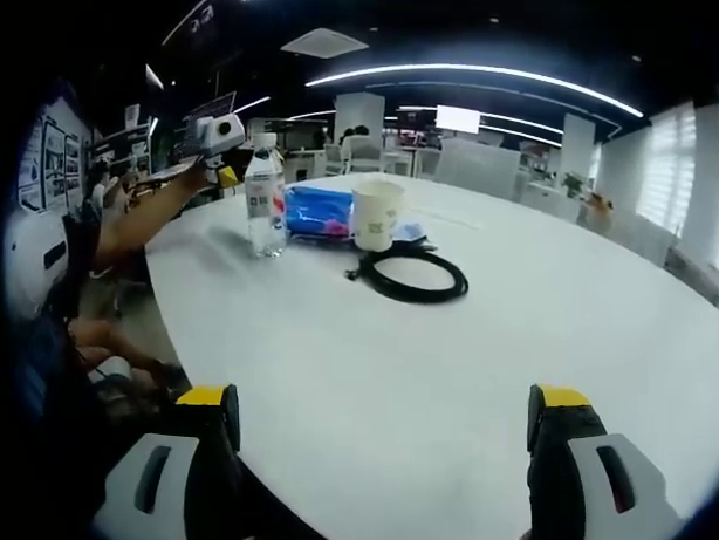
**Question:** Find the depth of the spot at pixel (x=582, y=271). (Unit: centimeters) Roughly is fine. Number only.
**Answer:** 39

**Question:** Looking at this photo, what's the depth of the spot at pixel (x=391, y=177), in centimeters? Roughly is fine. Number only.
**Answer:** 113

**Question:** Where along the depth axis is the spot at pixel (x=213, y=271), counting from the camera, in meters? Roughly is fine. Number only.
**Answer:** 0.31

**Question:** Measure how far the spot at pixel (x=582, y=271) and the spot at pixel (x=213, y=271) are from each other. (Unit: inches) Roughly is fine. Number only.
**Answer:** 28

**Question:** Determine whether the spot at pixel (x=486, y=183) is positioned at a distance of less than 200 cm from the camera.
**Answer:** Yes.

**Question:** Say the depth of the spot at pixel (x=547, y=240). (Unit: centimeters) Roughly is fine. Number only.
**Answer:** 54

